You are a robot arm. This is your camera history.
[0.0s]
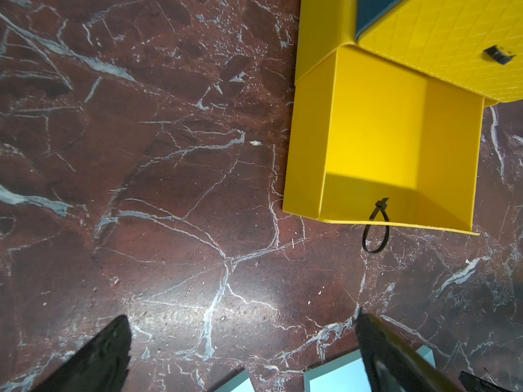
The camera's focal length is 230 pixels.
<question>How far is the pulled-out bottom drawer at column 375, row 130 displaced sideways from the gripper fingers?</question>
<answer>Right: 14.9 centimeters</answer>
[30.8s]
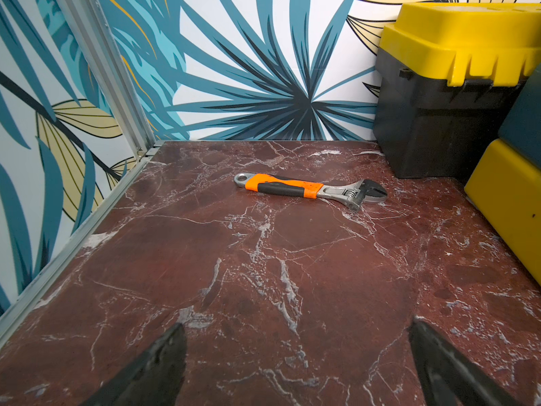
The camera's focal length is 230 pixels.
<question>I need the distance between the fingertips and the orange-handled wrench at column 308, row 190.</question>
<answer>Approx. 21.2 centimeters</answer>
